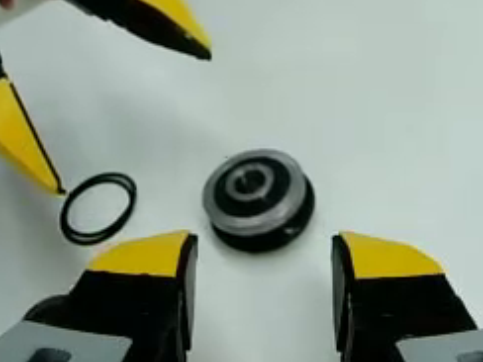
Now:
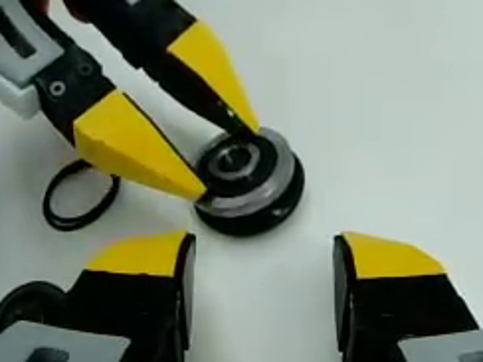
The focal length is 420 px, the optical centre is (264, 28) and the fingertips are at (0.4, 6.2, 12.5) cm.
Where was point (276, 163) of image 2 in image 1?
[289, 185]
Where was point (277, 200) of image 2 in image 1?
[289, 220]
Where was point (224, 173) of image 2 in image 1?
[240, 194]
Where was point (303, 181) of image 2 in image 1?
[314, 201]
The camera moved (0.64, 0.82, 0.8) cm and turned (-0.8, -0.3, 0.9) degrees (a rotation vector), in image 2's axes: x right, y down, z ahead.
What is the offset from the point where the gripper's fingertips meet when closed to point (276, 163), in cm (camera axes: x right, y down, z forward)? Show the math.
Match in image 1: (289, 185)
Lens distortion: too large to triangulate
Estimated depth ≈ 14.0 cm
Right of the camera ≈ 0.4 cm
Down from the camera ≈ 4.7 cm
Offset = (right, down, depth) − fingertips = (0.4, 4.7, 14.0) − (0.4, 6.2, 12.5) = (0.0, -1.5, 1.5) cm
Would the fingertips close on that exact spot? maybe
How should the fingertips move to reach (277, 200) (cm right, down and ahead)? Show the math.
Match in image 1: (289, 220)
Lens distortion: too large to triangulate
Estimated depth ≈ 13.2 cm
Right of the camera ≈ 0.4 cm
Down from the camera ≈ 5.8 cm
Offset = (right, down, depth) − fingertips = (0.4, 5.8, 13.2) − (0.4, 6.2, 12.5) = (0.0, -0.4, 0.7) cm
Would the fingertips close on that exact spot? maybe
